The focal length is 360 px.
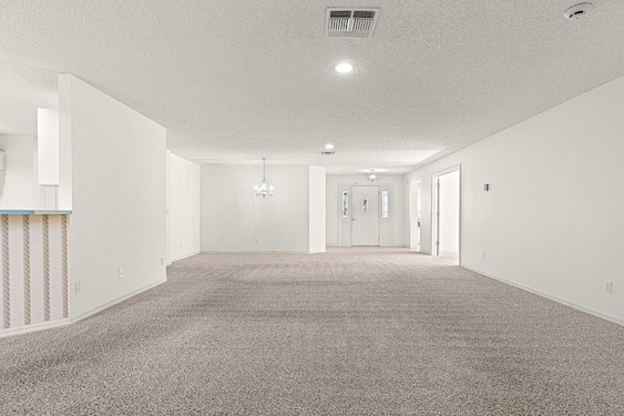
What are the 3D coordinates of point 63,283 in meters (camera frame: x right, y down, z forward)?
(-2.51, 0.76, 3.68)

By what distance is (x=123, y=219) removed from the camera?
471 cm

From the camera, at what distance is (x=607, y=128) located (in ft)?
12.4

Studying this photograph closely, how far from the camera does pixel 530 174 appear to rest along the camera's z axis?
5.24m

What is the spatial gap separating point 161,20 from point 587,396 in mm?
3702

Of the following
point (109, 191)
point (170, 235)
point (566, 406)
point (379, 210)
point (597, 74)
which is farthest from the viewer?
point (379, 210)

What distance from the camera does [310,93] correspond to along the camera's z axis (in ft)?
14.1

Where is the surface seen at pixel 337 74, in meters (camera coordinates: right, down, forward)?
(0.26, -1.35, 3.69)

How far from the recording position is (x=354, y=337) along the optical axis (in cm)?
315

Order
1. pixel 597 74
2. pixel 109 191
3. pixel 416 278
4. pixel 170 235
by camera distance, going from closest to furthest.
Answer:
pixel 597 74, pixel 109 191, pixel 416 278, pixel 170 235

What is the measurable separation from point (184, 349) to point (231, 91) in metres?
2.83

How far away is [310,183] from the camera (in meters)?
11.0

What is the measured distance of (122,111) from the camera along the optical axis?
469cm

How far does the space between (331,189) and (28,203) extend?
8901 millimetres

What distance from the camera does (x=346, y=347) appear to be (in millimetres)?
2909

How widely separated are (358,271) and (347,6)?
17.7 feet

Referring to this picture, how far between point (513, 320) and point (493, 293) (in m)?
1.40

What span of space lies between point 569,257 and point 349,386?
3.63 m

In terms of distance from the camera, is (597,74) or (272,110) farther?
(272,110)

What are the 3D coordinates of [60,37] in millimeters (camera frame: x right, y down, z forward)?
(-2018, -1369, 2928)

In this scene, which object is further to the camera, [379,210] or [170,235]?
[379,210]

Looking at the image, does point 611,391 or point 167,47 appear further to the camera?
point 167,47

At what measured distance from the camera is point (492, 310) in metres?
4.12
